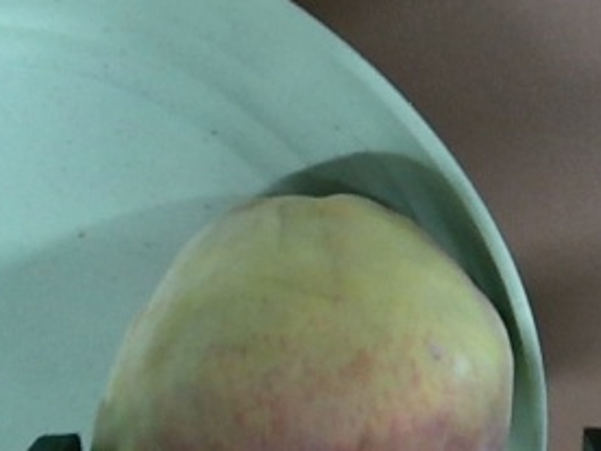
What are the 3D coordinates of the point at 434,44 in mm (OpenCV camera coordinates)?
(26, -35, 161)

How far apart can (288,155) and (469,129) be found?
1.45 inches

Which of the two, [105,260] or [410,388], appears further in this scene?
[105,260]

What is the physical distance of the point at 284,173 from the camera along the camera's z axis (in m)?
0.171

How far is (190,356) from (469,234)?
0.054 m

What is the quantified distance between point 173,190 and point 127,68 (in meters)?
0.027

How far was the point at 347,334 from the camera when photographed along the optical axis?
13.1cm

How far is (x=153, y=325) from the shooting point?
14.3cm

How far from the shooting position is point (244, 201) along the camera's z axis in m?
0.176

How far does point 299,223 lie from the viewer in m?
0.143

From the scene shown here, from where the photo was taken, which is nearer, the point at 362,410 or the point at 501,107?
the point at 362,410

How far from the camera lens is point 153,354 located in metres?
0.139

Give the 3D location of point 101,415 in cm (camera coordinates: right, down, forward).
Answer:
(-3.3, 3.1, 14.7)

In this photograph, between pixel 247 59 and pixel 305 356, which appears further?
pixel 247 59

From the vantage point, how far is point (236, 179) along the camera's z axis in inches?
6.83

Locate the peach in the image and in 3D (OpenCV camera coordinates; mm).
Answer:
(305, 421), at (1, 29, 129)

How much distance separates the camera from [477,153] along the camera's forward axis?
17.0cm

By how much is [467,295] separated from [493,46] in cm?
5.1
